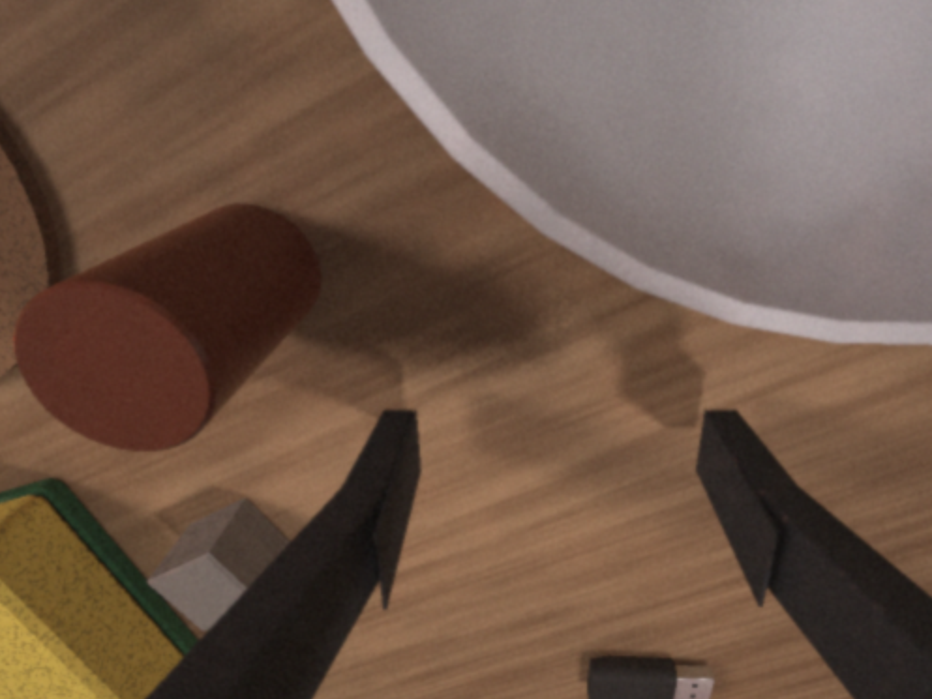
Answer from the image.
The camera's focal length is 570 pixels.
- How much should the hand move in the plane perpendicular to the gripper's axis to point right at the plug?
- 30 mm to the right, 96 mm down
- How far away is the cube seen at x=216, y=561 from the hand's fingertips?
- 91 mm
- Measure the sideways offset of the sponge seen at x=36, y=632 from the jaws.
- 130 mm to the left
- How far should you strafe to line up with the surface at x=32, y=255?
- 117 mm to the left
- Is the cylinder right of the gripper or left of it?
- Left
- Which way should you move, and how far in each direction, so you point directly at the surface at x=754, y=649?
- 65 mm to the right, 90 mm down
- Work out how far left or right the surface at x=897, y=373 is from the claw.
- 82 mm to the right
